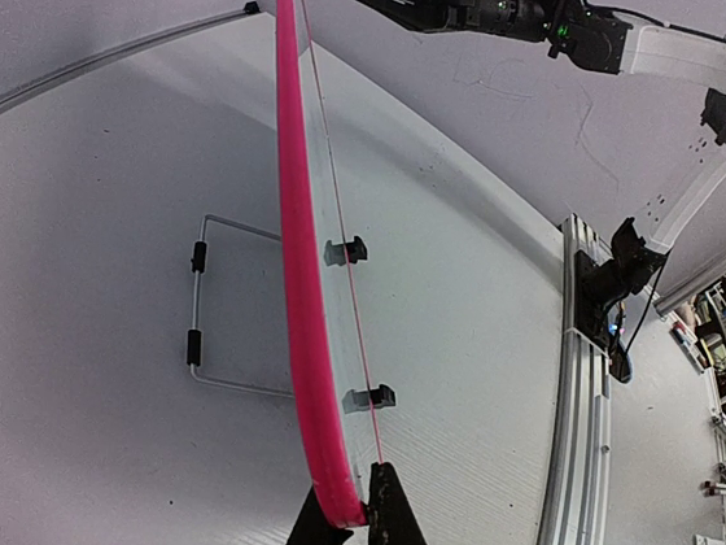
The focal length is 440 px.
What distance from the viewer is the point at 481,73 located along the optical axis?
682 millimetres

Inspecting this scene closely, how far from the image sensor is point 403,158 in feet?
2.053

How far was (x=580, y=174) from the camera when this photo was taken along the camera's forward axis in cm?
72.7

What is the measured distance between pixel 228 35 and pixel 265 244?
404mm

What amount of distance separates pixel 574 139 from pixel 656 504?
60.6 centimetres

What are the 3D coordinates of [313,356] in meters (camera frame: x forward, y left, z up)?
(0.064, 0.007, -0.012)

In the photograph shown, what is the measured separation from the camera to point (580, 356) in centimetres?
56.1

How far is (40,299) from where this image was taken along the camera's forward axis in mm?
273

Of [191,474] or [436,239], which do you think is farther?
[436,239]

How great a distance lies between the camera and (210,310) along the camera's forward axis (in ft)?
1.141

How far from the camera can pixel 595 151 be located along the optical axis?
0.690m

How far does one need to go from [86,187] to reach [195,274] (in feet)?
0.443

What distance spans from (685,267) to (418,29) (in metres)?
0.775

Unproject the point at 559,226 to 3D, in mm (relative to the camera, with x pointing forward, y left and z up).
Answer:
(809, -387, 88)

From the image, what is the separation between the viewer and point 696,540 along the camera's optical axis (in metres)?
0.475

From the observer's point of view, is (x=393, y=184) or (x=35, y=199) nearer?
(x=35, y=199)

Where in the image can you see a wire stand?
[193,348]
